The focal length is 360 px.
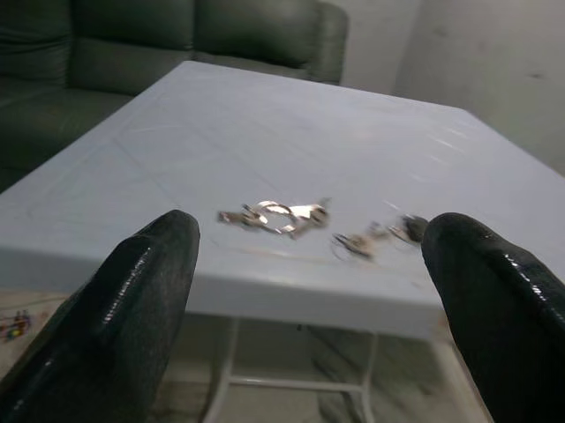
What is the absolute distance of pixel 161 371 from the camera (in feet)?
0.25

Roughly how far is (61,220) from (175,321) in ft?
0.77

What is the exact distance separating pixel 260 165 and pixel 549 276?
0.37 metres

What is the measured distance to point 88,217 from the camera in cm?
28.1

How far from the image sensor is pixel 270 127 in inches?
21.89

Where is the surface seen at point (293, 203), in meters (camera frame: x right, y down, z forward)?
(0.013, -0.003, 0.357)

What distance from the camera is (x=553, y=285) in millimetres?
65

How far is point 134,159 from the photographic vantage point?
0.38m

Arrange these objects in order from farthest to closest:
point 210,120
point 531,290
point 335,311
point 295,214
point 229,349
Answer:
point 229,349 → point 210,120 → point 295,214 → point 335,311 → point 531,290

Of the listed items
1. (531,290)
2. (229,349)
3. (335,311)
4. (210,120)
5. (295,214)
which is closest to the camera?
(531,290)

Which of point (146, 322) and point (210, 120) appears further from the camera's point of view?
point (210, 120)

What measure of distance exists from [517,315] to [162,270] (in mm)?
68

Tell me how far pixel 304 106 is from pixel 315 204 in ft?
1.48

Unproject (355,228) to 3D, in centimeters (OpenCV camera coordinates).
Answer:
(7.0, 2.1, 33.6)

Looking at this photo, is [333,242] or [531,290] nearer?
[531,290]

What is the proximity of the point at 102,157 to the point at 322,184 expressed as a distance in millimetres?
235

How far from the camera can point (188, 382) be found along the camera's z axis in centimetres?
91.1

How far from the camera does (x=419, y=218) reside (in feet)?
1.20

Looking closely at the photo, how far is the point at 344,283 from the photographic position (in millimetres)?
269

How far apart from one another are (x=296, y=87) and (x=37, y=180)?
2.123 ft

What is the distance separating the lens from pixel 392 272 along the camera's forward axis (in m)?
0.29

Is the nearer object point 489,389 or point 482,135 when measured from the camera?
point 489,389

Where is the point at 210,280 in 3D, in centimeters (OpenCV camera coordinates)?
(-4.9, 5.2, 25.3)
